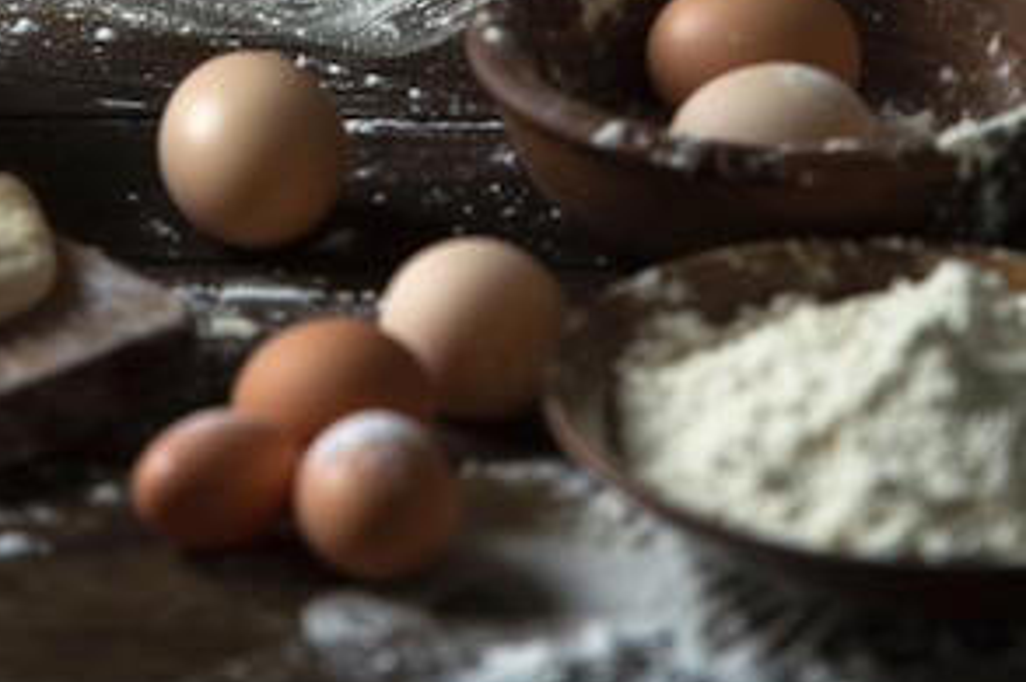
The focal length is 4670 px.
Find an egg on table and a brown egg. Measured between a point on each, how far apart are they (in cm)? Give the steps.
Egg on table: pixel (253, 148), depth ≈ 127.0 cm
Brown egg: pixel (747, 29), depth ≈ 129.3 cm
Gap across the image ≈ 13.9 cm
Depth gap = 129.3 − 127.0 = 2.3 cm
Distance = √(gap across the image² + depth gap²) = √(13.9² + 2.3²) = 14.1 cm
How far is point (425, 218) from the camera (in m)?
1.30
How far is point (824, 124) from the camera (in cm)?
124.9
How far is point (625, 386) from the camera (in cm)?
115.7
